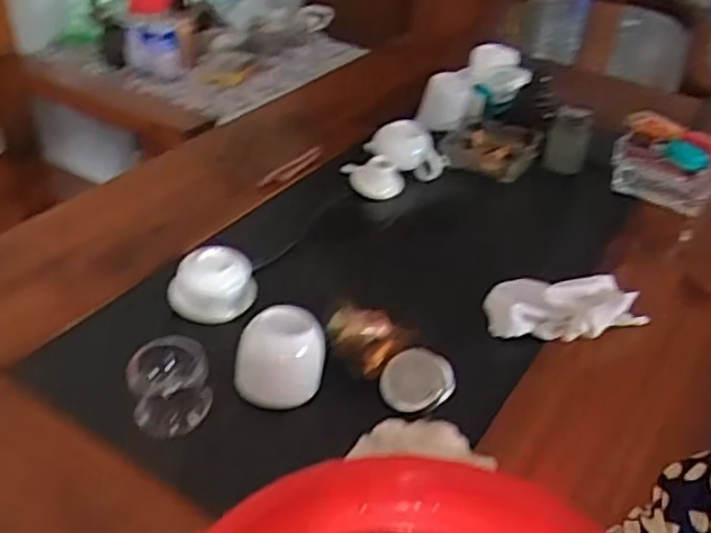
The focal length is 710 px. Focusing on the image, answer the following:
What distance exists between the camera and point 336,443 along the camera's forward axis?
2.099 feet

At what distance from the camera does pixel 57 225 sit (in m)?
0.847

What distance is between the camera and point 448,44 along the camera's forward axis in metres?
1.459

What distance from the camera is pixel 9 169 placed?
1533 millimetres

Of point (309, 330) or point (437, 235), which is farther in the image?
point (437, 235)

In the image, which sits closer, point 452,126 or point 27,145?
point 452,126

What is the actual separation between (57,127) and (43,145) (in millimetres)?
57

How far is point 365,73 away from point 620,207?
532mm

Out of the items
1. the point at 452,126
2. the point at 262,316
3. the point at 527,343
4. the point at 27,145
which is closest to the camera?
the point at 262,316

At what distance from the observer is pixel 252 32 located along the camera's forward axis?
169.9 cm

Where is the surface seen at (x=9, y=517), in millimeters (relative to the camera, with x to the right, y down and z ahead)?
(-254, 185, 524)

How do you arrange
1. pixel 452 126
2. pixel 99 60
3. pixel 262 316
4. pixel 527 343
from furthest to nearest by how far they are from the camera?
1. pixel 99 60
2. pixel 452 126
3. pixel 527 343
4. pixel 262 316

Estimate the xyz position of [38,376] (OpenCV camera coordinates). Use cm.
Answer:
(-29.6, 10.3, 66.6)

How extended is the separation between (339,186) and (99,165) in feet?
2.561

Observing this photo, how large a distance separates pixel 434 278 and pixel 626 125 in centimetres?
33.6

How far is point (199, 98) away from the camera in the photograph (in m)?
1.469

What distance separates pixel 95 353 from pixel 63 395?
49 mm

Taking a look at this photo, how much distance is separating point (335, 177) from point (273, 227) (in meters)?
0.126

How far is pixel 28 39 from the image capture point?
177.8 centimetres

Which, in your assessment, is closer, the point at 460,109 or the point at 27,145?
the point at 460,109

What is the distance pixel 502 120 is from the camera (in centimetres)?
109.8

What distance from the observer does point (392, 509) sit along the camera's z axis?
0.479m

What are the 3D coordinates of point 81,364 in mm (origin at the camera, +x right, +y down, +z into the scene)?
(-260, 93, 677)
